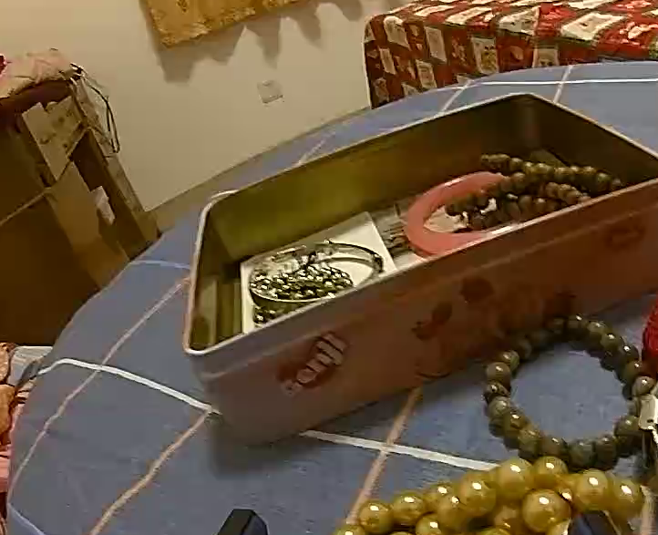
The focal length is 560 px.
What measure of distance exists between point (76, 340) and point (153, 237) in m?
1.943

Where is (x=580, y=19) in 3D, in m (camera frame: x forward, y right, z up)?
(0.719, 0.349, 0.386)

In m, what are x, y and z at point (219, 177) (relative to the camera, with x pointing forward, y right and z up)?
(2.409, -0.482, 0.401)

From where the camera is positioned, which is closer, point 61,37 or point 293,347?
point 293,347

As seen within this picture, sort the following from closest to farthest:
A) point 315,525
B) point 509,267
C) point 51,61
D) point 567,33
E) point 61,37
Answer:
point 315,525 → point 509,267 → point 567,33 → point 51,61 → point 61,37

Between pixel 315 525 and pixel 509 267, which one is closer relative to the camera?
pixel 315 525

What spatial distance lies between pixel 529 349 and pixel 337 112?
2.386 metres

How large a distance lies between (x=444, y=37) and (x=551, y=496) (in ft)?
3.671

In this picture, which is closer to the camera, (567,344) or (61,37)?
(567,344)

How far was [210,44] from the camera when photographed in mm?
2175

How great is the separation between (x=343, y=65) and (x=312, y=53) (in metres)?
0.153

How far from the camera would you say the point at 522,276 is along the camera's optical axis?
193mm

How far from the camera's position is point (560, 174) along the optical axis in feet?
0.804

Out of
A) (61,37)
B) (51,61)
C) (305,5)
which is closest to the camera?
(51,61)

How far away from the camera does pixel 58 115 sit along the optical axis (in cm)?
149.2

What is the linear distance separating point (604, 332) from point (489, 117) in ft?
0.583

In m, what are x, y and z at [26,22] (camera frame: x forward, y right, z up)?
(1.869, -1.228, 1.028)

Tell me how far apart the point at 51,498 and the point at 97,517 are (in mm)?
37

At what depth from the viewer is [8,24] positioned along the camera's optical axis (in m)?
1.840

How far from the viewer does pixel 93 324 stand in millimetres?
350

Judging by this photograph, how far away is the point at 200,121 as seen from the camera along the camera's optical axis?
2301mm

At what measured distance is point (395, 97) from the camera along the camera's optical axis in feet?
5.055

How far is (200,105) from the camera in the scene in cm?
227.4
